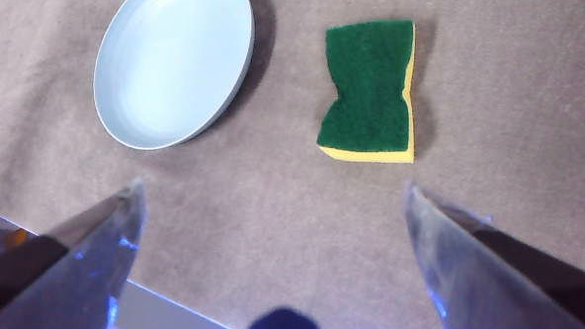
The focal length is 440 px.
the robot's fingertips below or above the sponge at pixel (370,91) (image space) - Below.
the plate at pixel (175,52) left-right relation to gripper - Left.
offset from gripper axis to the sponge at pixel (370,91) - Right by 6.8 centimeters and down by 3.2 centimeters.
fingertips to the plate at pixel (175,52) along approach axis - 34.2 centimeters.
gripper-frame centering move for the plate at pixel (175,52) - Left by 10.5 centimeters and down by 4.2 centimeters.
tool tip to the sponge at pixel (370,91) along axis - 18.7 centimeters.
